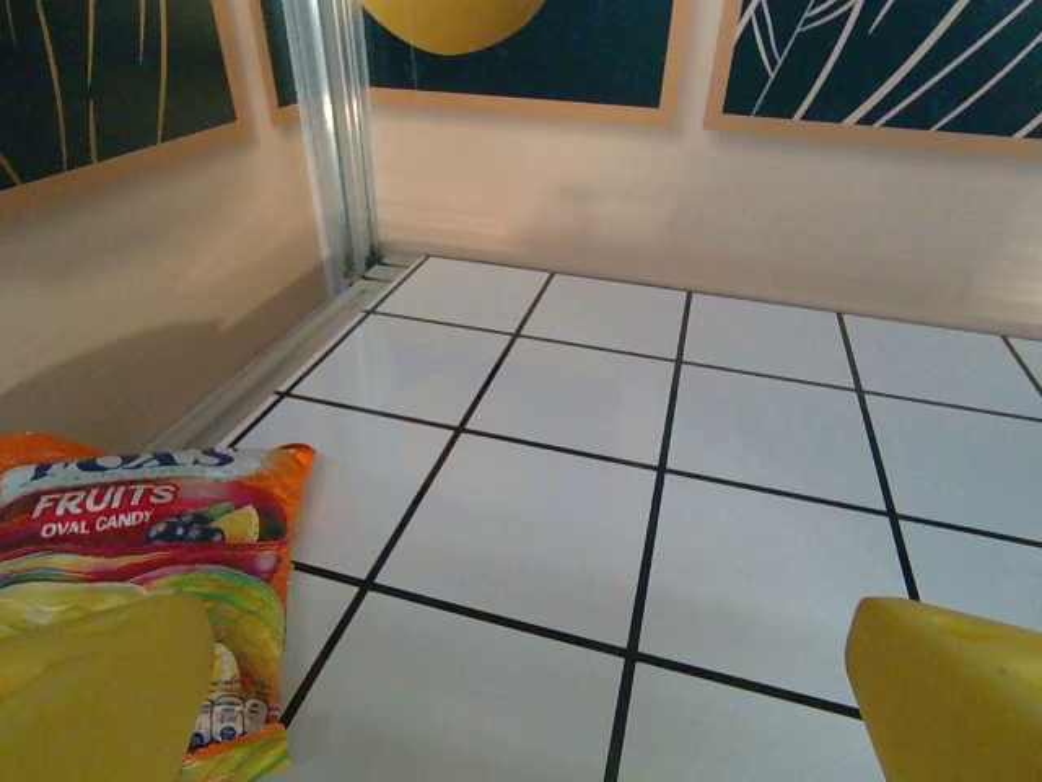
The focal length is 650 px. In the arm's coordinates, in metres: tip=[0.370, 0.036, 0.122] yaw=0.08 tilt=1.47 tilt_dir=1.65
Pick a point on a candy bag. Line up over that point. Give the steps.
Candy bag: at (100, 530)
Where the gripper would land: below the picture
Gap right in the picture ≈ -0.139 m
Gap up in the picture ≈ 0.093 m
Picture right, in the arm's axes = (cos(yaw), sin(yaw)) = (cos(0.08), sin(0.08)) = (0.997, 0.080)
Picture up, in the arm's axes = (-sin(yaw), cos(yaw)) = (-0.080, 0.997)
Move = gap right × picture right + gap up × picture up = -0.139 × (0.997, 0.080) + 0.093 × (-0.080, 0.997) = (-0.146, 0.082) m
Goal = tip + move = (0.370, 0.036) + (-0.146, 0.082) = (0.224, 0.118) m
Length of the move = √((-0.146)² + 0.082²) = 0.167 m
Lined up before the move (within 0.02 m)? 0.167 ≥ 0.02, so no
